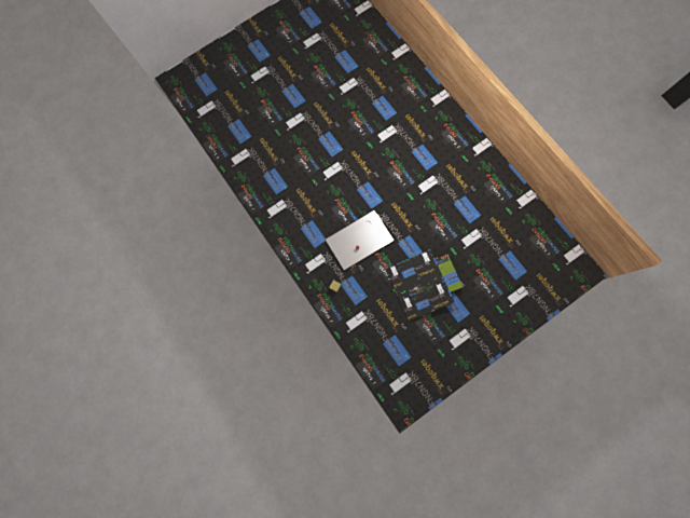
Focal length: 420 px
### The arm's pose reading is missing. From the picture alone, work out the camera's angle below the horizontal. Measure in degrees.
78

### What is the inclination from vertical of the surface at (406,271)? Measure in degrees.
79

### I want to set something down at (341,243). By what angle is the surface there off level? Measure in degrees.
0

